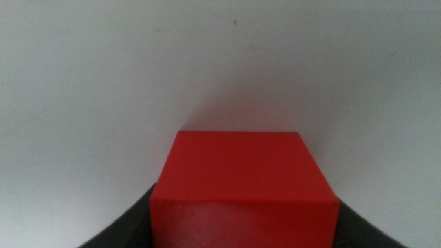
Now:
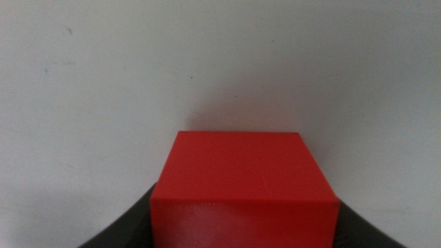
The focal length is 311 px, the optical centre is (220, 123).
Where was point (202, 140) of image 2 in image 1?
moved
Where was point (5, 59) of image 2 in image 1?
out of view
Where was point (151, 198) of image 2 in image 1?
on the gripper
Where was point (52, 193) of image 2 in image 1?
out of view
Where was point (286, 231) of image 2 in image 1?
moved
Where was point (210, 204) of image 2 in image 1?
moved
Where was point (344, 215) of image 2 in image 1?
on the gripper
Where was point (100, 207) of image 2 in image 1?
out of view
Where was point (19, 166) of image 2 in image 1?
out of view
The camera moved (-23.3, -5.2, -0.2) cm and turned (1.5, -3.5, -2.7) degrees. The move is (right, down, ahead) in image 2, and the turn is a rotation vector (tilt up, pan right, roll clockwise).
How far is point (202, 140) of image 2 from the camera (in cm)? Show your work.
Same point in image 1: it moved, so can't triangulate
Depth ≈ 12.7 cm
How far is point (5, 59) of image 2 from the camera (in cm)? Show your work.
Same point in image 1: out of view, so can't triangulate
Depth ≈ 13.3 cm
